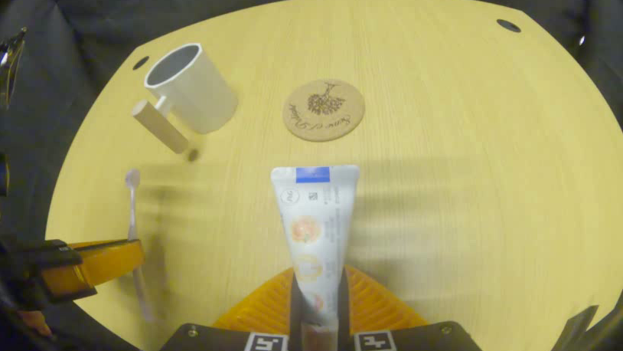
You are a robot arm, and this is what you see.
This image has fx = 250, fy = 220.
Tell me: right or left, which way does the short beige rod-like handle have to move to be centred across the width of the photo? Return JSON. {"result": "right"}
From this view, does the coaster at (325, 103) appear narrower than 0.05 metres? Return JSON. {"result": false}
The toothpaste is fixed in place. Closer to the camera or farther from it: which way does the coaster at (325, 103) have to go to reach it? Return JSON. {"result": "closer"}
